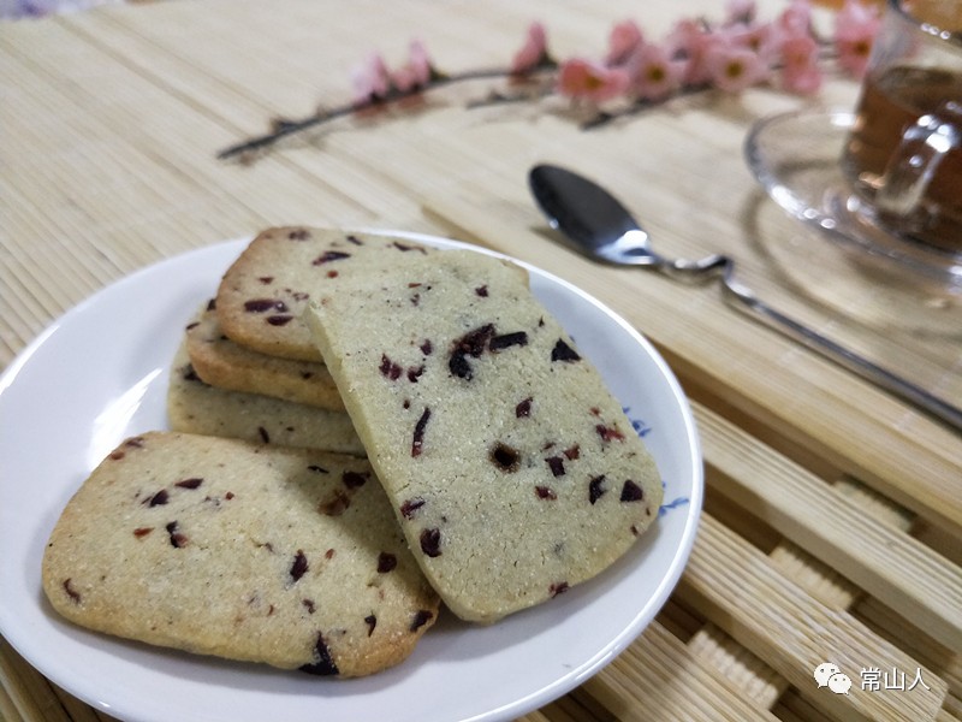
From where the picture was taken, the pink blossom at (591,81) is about 0.308m away.
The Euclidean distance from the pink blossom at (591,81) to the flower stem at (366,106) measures 0.072m.
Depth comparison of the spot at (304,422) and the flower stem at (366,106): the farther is the flower stem at (366,106).
